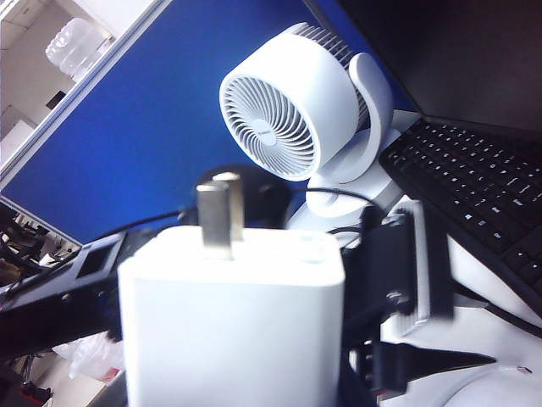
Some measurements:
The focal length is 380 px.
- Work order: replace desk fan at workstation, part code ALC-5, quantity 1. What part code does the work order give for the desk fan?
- ALC-5
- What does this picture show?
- A tilted view of a desk with a white fan, a black keyboard and a blue partition, with a blurry white block and black gripper parts in the foreground.
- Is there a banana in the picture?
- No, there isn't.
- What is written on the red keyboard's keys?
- The keyboard is black, not red, and the writing on its keys is too unclear to read.
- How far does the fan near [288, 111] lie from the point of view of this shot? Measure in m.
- about 0.500 m
